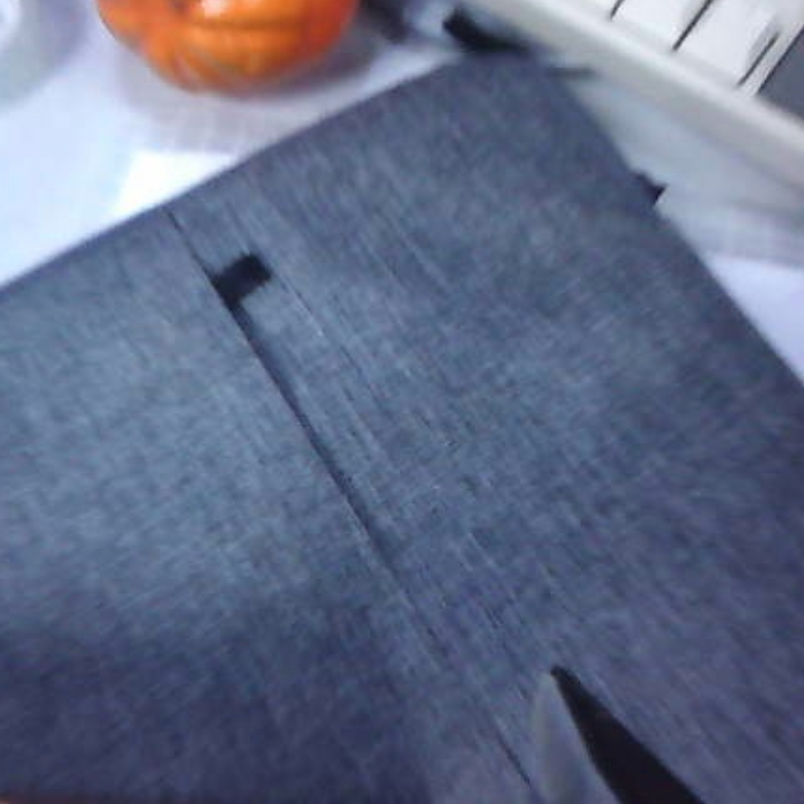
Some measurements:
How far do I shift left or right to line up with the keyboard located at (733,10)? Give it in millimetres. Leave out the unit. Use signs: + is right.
119

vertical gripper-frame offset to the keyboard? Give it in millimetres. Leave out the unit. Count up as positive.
41

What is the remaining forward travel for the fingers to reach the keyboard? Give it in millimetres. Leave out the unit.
174

